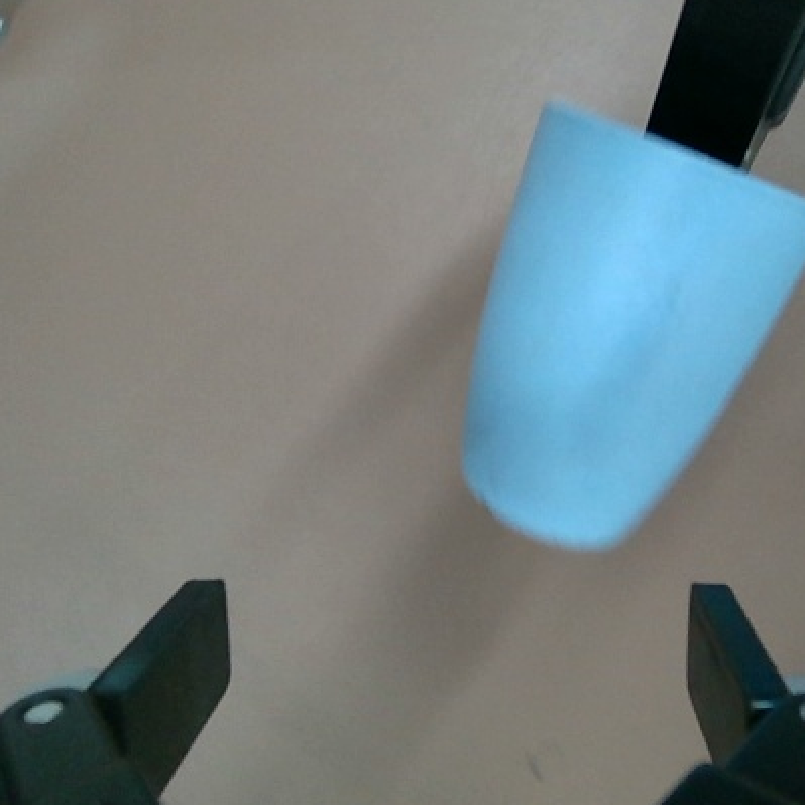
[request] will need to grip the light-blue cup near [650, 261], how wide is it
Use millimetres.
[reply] 84 mm.
